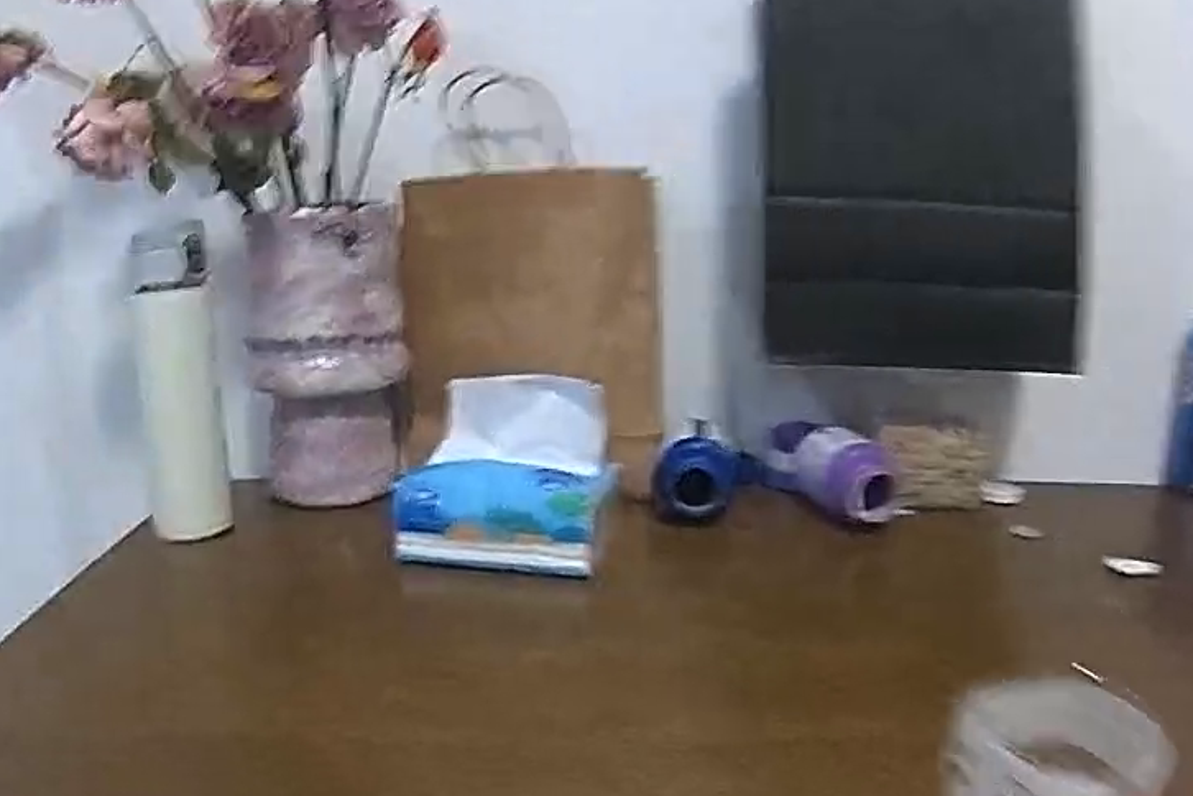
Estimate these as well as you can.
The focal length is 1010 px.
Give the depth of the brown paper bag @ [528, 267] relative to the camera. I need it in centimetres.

The camera is 79.6 cm from the brown paper bag @ [528, 267].

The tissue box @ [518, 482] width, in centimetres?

13.2 cm wide.

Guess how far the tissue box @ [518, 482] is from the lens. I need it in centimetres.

Depth: 67.2 cm.

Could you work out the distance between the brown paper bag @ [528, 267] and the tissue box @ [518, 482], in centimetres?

Roughly 22.0 cm.

